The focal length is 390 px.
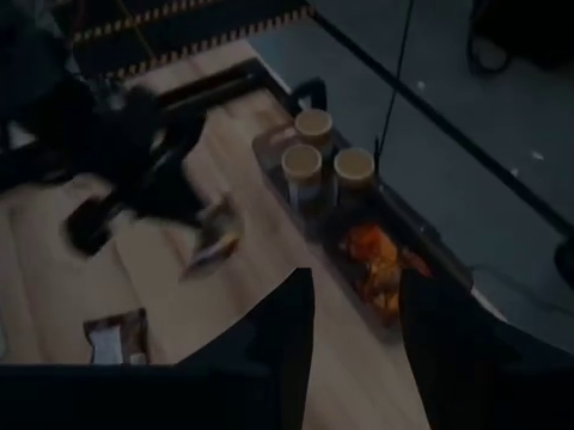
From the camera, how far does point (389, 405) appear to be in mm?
480

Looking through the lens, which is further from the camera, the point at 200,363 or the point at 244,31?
the point at 244,31

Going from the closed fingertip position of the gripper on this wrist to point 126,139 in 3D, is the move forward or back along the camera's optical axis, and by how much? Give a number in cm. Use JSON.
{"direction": "forward", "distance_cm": 26.1}

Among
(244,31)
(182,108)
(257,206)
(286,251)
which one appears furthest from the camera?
(244,31)

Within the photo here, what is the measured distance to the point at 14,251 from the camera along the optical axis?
658 millimetres

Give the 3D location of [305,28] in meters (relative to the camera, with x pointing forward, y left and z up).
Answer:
(2.495, -0.123, 1.197)

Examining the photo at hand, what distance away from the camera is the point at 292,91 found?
2.561 feet

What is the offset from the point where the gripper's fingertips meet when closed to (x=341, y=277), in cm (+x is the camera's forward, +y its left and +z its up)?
(47.4, -6.2, -7.5)

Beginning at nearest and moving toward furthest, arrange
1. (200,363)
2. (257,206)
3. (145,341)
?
1. (200,363)
2. (145,341)
3. (257,206)

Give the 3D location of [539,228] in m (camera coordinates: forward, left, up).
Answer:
(1.538, -1.063, -0.058)

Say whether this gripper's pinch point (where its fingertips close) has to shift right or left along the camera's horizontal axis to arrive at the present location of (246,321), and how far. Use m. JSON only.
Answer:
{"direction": "left", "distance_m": 0.028}

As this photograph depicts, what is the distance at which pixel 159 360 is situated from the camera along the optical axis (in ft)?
1.767

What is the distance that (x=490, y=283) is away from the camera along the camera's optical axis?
1.425 meters

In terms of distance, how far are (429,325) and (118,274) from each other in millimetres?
614

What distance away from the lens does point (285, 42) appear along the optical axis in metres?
2.421

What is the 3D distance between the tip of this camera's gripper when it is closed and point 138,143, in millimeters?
331

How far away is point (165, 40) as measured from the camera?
245.5 centimetres

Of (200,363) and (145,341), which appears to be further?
(145,341)

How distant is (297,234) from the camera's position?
63.5 cm

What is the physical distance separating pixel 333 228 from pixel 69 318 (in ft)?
1.312

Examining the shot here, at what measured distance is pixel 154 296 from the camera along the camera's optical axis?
0.592 meters

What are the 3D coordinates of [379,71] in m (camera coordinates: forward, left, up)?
(2.209, -0.536, 0.830)

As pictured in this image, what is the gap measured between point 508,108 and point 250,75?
1.685 m

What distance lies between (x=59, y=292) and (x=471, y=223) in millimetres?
1482

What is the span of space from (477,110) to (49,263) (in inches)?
78.74

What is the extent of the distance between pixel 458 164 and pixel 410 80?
645 millimetres

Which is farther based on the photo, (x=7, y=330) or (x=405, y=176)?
(x=405, y=176)
